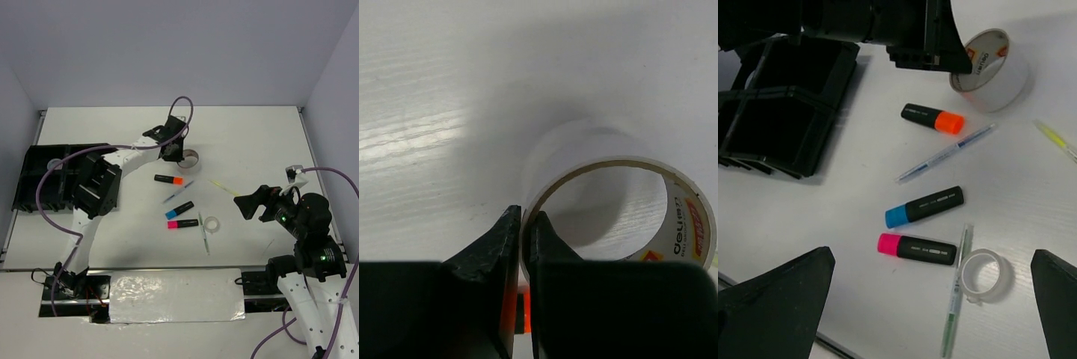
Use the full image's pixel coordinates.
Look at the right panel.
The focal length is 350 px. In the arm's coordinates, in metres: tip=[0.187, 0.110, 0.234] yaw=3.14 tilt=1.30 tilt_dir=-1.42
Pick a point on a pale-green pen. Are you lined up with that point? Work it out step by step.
Pale-green pen: at (954, 307)
Spot straight below the gripper: (1056, 309)
Gap right in the image ≈ -0.107 m
Gap up in the image ≈ 0.008 m
Image right, in the arm's axes = (cos(yaw), sin(yaw)) = (cos(3.14), sin(3.14)) = (-1.000, 0.002)
Image up, in the arm's axes = (-sin(yaw), cos(yaw)) = (-0.002, -1.000)
Move = gap right * image right + gap up * image up = -0.107 * (-1.000, 0.002) + 0.008 * (-0.002, -1.000) = (0.107, -0.008) m
Target = tip + move = (0.187, 0.110) + (0.107, -0.008) = (0.294, 0.102) m
Distance to move = sqrt(0.107^2 + (-0.008)^2) = 0.107 m
Lined up (within 0.02 m)? 0.107 >= 0.02, so no
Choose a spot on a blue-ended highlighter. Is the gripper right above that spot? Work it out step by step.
Blue-ended highlighter: at (923, 208)
Spot straight below the gripper: (1056, 309)
Gap right in the image ≈ -0.140 m
Gap up in the image ≈ 0.126 m
Image right, in the arm's axes = (cos(yaw), sin(yaw)) = (cos(3.14), sin(3.14)) = (-1.000, 0.002)
Image up, in the arm's axes = (-sin(yaw), cos(yaw)) = (-0.002, -1.000)
Move = gap right * image right + gap up * image up = -0.140 * (-1.000, 0.002) + 0.126 * (-0.002, -1.000) = (0.140, -0.126) m
Target = tip + move = (0.187, 0.110) + (0.140, -0.126) = (0.327, -0.016) m
Distance to move = sqrt(0.140^2 + (-0.126)^2) = 0.188 m
Lined up (within 0.02 m)? 0.188 >= 0.02, so no
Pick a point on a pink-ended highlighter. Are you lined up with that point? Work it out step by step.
Pink-ended highlighter: at (919, 250)
Spot straight below the gripper: (1056, 309)
Gap right in the image ≈ -0.144 m
Gap up in the image ≈ 0.073 m
Image right, in the arm's axes = (cos(yaw), sin(yaw)) = (cos(3.14), sin(3.14)) = (-1.000, 0.002)
Image up, in the arm's axes = (-sin(yaw), cos(yaw)) = (-0.002, -1.000)
Move = gap right * image right + gap up * image up = -0.144 * (-1.000, 0.002) + 0.073 * (-0.002, -1.000) = (0.144, -0.073) m
Target = tip + move = (0.187, 0.110) + (0.144, -0.073) = (0.331, 0.037) m
Distance to move = sqrt(0.144^2 + (-0.073)^2) = 0.161 m
Lined up (within 0.02 m)? 0.161 >= 0.02, so no
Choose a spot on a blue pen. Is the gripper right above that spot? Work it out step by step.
Blue pen: at (945, 154)
Spot straight below the gripper: (1056, 309)
Gap right in the image ≈ -0.116 m
Gap up in the image ≈ 0.200 m
Image right, in the arm's axes = (cos(yaw), sin(yaw)) = (cos(3.14), sin(3.14)) = (-1.000, 0.002)
Image up, in the arm's axes = (-sin(yaw), cos(yaw)) = (-0.002, -1.000)
Move = gap right * image right + gap up * image up = -0.116 * (-1.000, 0.002) + 0.200 * (-0.002, -1.000) = (0.116, -0.200) m
Target = tip + move = (0.187, 0.110) + (0.116, -0.200) = (0.303, -0.090) m
Distance to move = sqrt(0.116^2 + (-0.200)^2) = 0.231 m
Lined up (within 0.02 m)? 0.231 >= 0.02, so no
